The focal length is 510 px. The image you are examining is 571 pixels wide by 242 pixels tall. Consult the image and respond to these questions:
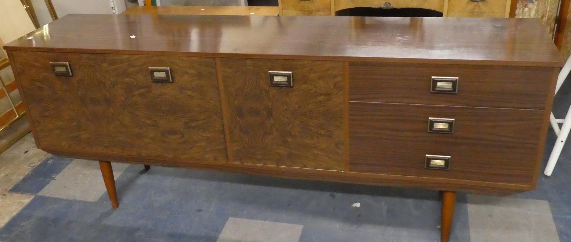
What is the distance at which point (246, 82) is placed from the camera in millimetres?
1597

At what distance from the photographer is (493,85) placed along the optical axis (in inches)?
55.6

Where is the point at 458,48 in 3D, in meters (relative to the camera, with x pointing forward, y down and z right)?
(1.50, -0.21, 0.51)

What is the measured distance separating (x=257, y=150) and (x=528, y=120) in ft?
2.75

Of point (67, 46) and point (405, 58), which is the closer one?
point (405, 58)

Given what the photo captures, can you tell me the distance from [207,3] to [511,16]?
5.87 feet

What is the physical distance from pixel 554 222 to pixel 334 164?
2.94 ft

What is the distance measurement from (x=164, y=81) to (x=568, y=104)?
2.13m

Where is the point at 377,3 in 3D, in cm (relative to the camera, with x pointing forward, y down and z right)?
(289, -67, 52)

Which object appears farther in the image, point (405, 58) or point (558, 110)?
point (558, 110)

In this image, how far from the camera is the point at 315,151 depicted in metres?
1.67

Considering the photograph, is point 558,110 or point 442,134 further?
point 558,110

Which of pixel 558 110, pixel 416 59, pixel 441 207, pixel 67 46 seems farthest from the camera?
pixel 558 110

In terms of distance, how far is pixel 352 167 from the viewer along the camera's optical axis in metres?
1.67

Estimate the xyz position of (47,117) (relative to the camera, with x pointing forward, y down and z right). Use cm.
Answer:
(185, -1, -87)

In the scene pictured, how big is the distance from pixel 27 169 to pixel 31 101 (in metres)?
0.79

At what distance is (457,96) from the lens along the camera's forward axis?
1456mm

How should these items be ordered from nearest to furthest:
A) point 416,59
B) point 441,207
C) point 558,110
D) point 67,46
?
point 416,59
point 67,46
point 441,207
point 558,110

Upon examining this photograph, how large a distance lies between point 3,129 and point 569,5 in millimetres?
3179

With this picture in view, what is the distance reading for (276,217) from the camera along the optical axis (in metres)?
2.02

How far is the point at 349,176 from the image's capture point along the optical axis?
1697 mm

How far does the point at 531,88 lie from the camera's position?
139 centimetres

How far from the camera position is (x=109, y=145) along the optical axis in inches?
73.5
